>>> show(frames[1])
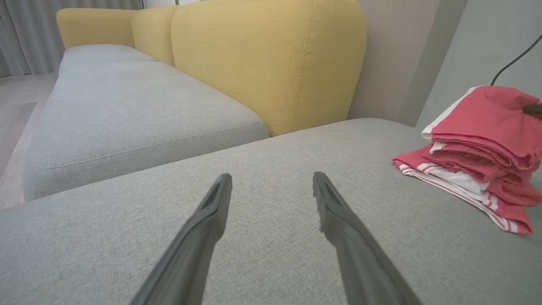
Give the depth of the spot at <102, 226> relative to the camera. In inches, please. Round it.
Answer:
8
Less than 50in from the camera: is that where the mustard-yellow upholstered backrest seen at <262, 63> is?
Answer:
yes
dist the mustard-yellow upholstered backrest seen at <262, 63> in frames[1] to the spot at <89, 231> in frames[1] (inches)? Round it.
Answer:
24
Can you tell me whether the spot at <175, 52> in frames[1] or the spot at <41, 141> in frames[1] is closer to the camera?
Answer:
spot at <41, 141> in frames[1]
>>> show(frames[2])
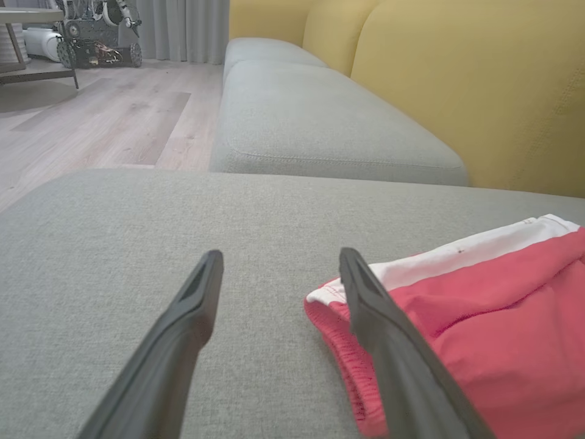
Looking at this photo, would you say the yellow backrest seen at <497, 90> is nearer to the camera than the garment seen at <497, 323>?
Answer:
no
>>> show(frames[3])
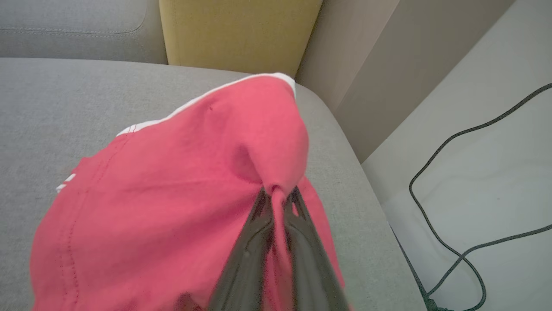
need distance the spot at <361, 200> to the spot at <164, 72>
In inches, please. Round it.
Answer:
14
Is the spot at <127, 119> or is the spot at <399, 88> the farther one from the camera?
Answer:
spot at <399, 88>
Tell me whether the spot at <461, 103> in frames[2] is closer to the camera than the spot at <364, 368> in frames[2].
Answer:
no
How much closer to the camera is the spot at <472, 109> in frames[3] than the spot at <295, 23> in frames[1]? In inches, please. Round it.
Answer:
5
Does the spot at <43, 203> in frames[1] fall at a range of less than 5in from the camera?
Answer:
no
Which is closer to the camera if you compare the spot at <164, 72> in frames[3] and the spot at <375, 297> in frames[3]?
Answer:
spot at <375, 297> in frames[3]
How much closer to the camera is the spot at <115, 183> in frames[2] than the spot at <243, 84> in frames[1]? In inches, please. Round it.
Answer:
16
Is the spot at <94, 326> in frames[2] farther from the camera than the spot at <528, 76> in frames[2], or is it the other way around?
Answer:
spot at <528, 76> in frames[2]
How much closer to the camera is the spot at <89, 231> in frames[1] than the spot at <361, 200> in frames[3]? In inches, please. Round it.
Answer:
3
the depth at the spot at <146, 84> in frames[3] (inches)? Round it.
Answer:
12
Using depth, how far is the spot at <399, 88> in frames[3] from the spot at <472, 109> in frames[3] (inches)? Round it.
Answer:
6
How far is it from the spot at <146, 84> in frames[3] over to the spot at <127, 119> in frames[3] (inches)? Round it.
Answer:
3
